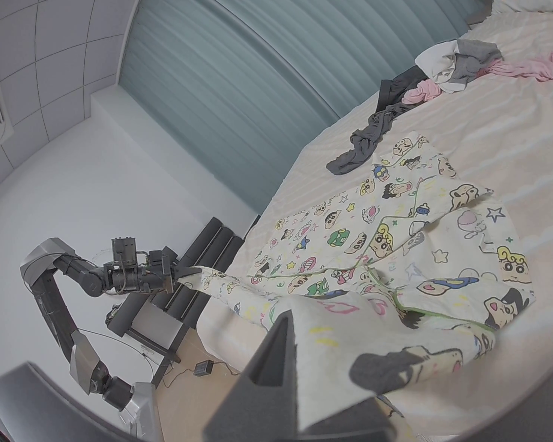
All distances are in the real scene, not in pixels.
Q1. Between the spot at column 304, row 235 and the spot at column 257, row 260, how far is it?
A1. Approx. 191 mm

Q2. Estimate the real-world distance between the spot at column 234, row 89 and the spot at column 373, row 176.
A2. Approx. 1786 mm

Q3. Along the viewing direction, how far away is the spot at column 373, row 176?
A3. Approx. 389 mm

